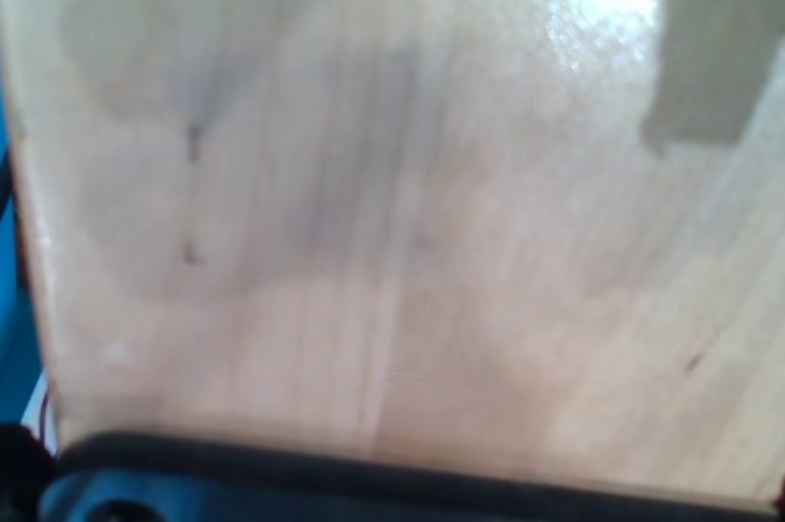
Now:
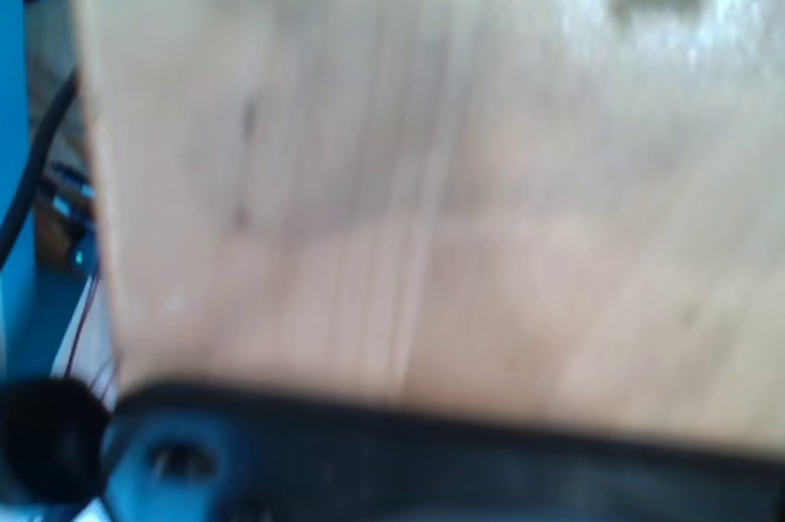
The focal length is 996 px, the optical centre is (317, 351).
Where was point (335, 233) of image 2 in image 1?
[296, 271]
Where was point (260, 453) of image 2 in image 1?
[217, 515]
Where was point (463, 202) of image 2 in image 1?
[439, 237]
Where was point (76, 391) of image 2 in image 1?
[19, 442]
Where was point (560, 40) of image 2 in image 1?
[546, 52]
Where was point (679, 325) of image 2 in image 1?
[681, 373]
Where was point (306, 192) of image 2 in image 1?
[261, 226]
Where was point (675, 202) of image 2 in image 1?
[677, 236]
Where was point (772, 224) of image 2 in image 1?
out of view
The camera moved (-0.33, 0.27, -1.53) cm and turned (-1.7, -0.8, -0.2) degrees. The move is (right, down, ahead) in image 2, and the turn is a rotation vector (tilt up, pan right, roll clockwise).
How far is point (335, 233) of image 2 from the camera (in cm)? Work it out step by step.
Same point in image 1: (296, 271)
Lens distortion: small
Without the rotation = (296, 271) rotated by (1.7, 0.8, 0.2) degrees = (310, 241)
Disparity in x = 310 − 335 = -25 px
Pixels from centre = 310 − 317 = -7 px
Depth = (focal length × move right − pixels from centre × move ahead) ÷ disparity = (996 × (-0.33) − (-7) × (-1.53)) ÷ (-25) = (-328.68 − 10.71) ÷ (-25) = -339.39 ÷ (-25) = 13.6 cm
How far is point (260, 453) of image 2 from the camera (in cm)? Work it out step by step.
Same point in image 1: (217, 515)
Lens distortion: small
Without the rotation = (217, 515) rotated by (1.7, 0.8, 0.2) degrees = (231, 484)
Disparity in y = 484 − 453 = 31 px
Pixels from centre = 484 − 351 = 133 px
Depth = (focal length × move down − pixels from centre × move ahead) ÷ disparity = (996 × 0.27 − 133 × (-1.53)) ÷ 31 = (268.92 − (-203.49)) ÷ 31 = 472.41 ÷ 31 = 15.2 cm
